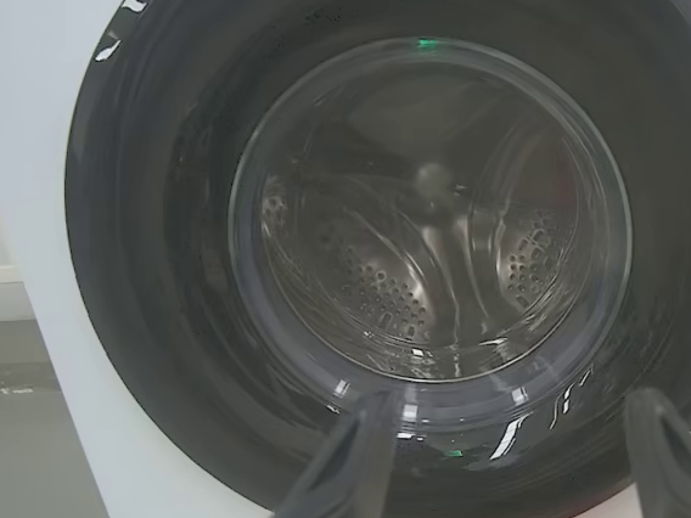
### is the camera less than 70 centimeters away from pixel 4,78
Yes.

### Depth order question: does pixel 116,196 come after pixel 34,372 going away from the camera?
No.

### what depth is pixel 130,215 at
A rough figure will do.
The depth is 46 centimeters.

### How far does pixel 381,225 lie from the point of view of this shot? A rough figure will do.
I'd say 51 centimeters.

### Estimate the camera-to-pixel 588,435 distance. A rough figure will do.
Somewhere near 47 centimeters.

